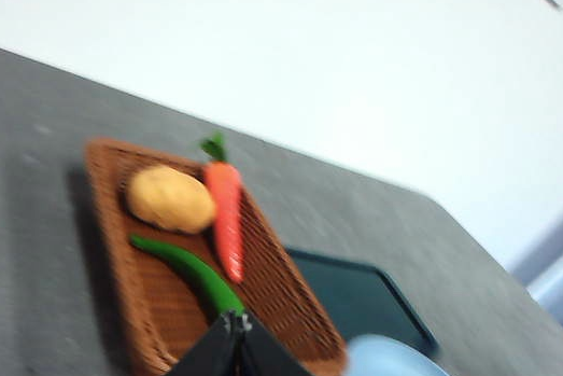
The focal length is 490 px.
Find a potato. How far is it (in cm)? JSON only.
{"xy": [171, 198], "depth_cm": 47.7}
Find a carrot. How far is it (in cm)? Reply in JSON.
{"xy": [226, 216], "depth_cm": 51.5}
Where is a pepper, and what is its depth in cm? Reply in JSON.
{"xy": [192, 274], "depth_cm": 44.8}
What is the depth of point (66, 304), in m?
0.39
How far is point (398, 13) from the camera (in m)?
0.85
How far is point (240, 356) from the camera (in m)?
0.11
